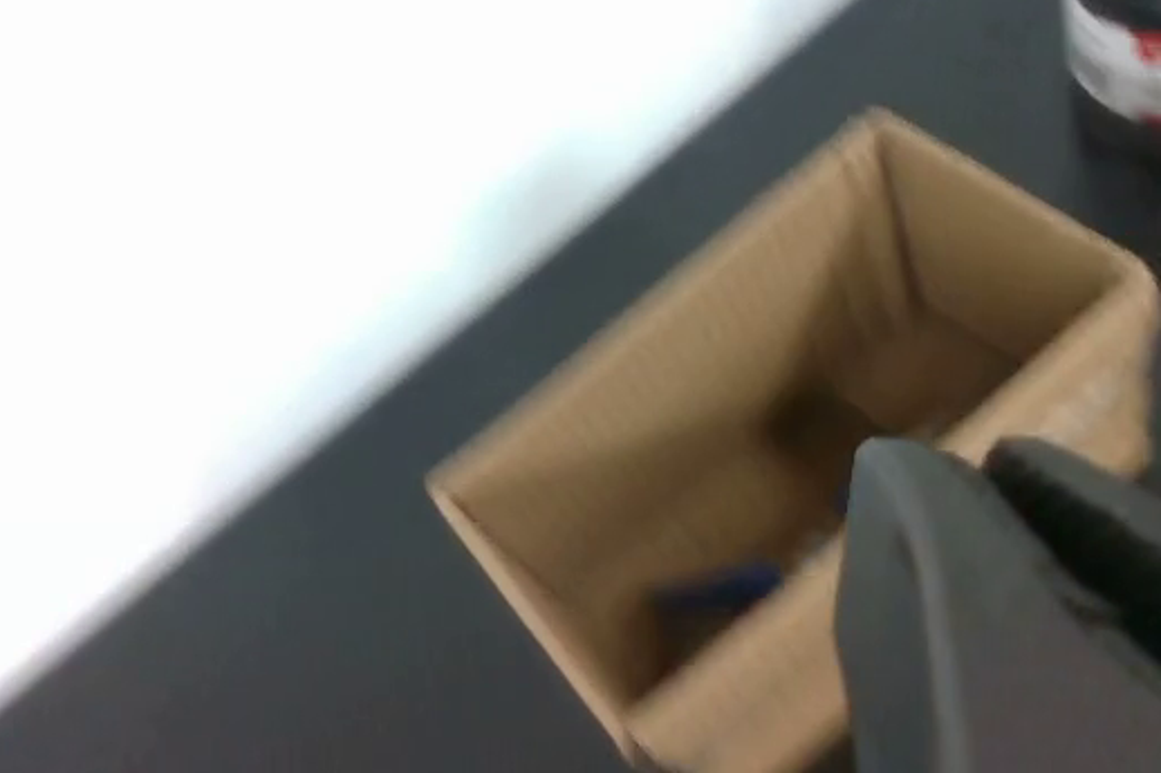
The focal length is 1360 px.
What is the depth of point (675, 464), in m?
0.50
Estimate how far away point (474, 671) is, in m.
0.54
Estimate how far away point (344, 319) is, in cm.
61.1
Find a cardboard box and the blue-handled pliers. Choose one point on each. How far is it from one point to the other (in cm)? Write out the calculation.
Cardboard box: at (781, 373), depth ≈ 50.0 cm
Blue-handled pliers: at (713, 592), depth ≈ 49.2 cm
Offset in the image plane ≈ 8.3 cm
Depth offset = 50.0 - 49.2 = 0.8 cm
Distance = sqrt(offset in the image plane^2 + depth offset^2) = sqrt(8.3^2 + 0.8^2) = 8.3 cm
